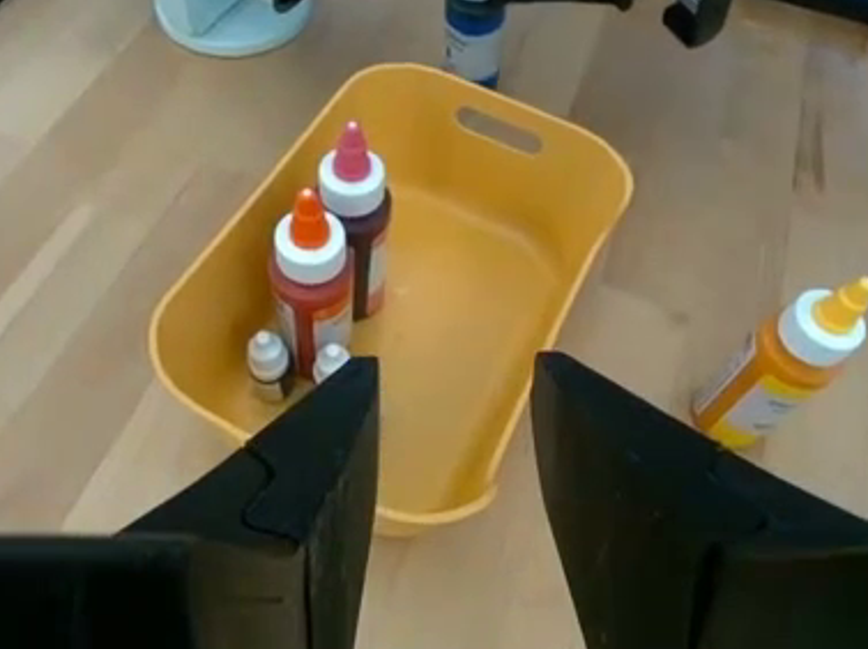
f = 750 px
If the orange-capped bottle at (x=804, y=344) is to end up where the pink-tipped bottle at (x=353, y=171) is now, must it go right or left in the camera view? Return JSON.
Answer:
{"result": "left"}
To drag a selection box from the center of the pink-tipped bottle at (x=353, y=171) to the center of the orange-capped bottle at (x=804, y=344) in top-origin pixel coordinates, would the y displacement be positive or negative? Return JSON.
Answer:
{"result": "positive"}
Making a two-panel strip of the pink-tipped bottle at (x=353, y=171) and the orange-capped bottle at (x=804, y=344) arranged as they are in the photo, which panel goes on the right, the orange-capped bottle at (x=804, y=344) or the pink-tipped bottle at (x=353, y=171)? Return JSON.
Answer:
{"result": "the orange-capped bottle"}
